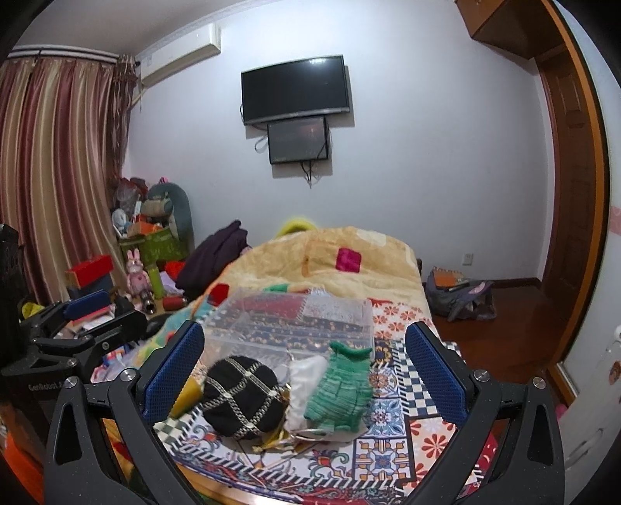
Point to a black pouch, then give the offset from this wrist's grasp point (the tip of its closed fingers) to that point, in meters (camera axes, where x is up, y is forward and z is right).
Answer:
(241, 396), offset (-0.125, 0.111, -0.073)

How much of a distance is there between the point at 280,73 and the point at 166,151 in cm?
115.4

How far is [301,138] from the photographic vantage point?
4.574 feet

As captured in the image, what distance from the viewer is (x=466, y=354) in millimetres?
953

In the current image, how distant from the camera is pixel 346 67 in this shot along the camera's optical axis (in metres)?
1.226

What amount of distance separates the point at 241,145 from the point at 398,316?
154.4 centimetres

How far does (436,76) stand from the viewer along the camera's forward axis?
3.620ft

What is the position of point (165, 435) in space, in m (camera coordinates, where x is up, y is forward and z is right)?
(-0.228, 0.205, -0.178)

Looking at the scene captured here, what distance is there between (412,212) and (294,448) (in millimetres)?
1565

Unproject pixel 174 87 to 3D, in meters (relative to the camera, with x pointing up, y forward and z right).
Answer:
(1.477, 1.466, -1.120)

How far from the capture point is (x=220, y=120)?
1517 millimetres

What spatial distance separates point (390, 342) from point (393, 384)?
4.11 inches

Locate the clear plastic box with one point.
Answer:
(295, 320)

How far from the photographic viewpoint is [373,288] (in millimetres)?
711

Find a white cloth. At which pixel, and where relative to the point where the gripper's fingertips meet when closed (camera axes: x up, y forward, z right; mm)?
[306, 383], offset (-99, 106, 2)

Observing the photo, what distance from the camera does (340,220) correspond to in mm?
1612

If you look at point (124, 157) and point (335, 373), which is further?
point (124, 157)

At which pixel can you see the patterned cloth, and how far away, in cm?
(388, 450), 19.9 cm

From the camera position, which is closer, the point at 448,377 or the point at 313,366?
the point at 448,377

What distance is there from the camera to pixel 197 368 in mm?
336

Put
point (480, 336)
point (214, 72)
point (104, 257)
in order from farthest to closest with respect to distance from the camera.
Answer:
1. point (214, 72)
2. point (480, 336)
3. point (104, 257)
